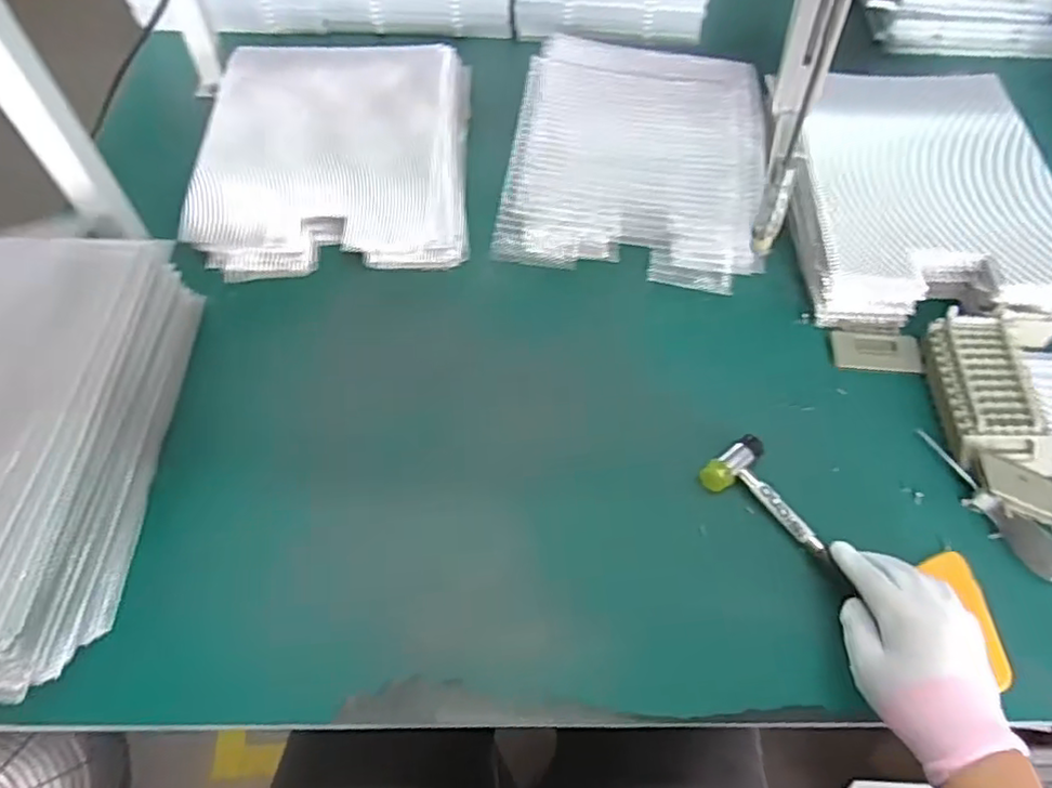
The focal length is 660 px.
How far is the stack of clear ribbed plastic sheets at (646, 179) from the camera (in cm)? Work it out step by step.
Edge pixels: (510, 149), (764, 188)
Real size ≈ 29.7 cm
Apparent size = √((764 - 510)² + (188 - 149)²) = 257 px
Depth = focal length × real size / apparent size = 660 × 29.7 / 257 = 76.3 cm
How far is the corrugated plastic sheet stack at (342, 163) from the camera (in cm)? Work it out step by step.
Edge pixels: (192, 170), (465, 170)
Real size ≈ 31.1 cm
Apparent size = 465 - 192 = 273 px
Depth = focal length × real size / apparent size = 660 × 31.1 / 273 = 75.2 cm
